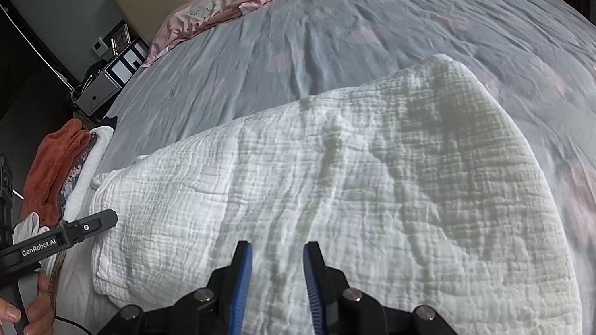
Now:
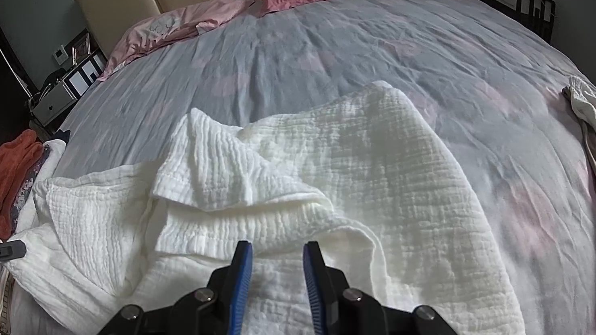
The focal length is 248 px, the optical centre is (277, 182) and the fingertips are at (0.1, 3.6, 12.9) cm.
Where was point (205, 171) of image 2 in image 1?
[263, 148]
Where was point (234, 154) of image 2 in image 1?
[298, 127]
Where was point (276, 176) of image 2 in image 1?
[346, 151]
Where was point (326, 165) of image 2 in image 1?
[397, 140]
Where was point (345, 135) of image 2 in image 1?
[413, 109]
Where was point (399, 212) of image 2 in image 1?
[474, 187]
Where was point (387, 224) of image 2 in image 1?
[463, 199]
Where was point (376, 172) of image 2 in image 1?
[449, 147]
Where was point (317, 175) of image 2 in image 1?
[388, 150]
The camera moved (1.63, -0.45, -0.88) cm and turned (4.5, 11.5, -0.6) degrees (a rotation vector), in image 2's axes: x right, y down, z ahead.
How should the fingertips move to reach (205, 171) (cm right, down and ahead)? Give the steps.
Match in image 1: (263, 148)
Lens distortion: too large to triangulate
Depth ≈ 17.2 cm
Right of the camera = (x − centre x) × depth / focal length = (205 − 277) × 17.2 / 248 = -5.0 cm
Down from the camera = (y − centre y) × depth / focal length = (171 − 182) × 17.2 / 248 = -0.8 cm
Offset = (right, down, depth) − fingertips = (-5.0, -0.8, 17.2) − (0.1, 3.6, 12.9) = (-5.1, -4.4, 4.3) cm
Would closing now pinch that exact spot? no
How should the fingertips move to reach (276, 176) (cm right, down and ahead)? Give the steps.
Match in image 1: (346, 151)
Lens distortion: too large to triangulate
Depth ≈ 16.8 cm
Right of the camera = (x − centre x) × depth / focal length = (276 − 277) × 16.8 / 248 = -0.1 cm
Down from the camera = (y − centre y) × depth / focal length = (176 − 182) × 16.8 / 248 = -0.4 cm
Offset = (right, down, depth) − fingertips = (-0.1, -0.4, 16.8) − (0.1, 3.6, 12.9) = (-0.2, -4.0, 3.9) cm
Would closing now pinch that exact spot? no
